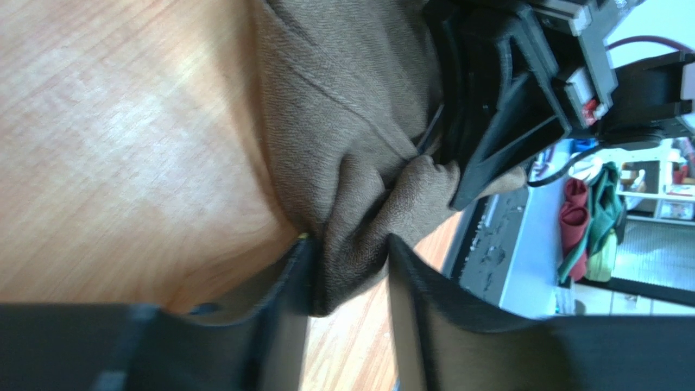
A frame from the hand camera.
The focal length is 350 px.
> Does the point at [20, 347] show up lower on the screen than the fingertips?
yes
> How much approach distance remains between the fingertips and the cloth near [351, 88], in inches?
1.8 inches
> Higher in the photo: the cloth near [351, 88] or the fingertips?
the cloth near [351, 88]
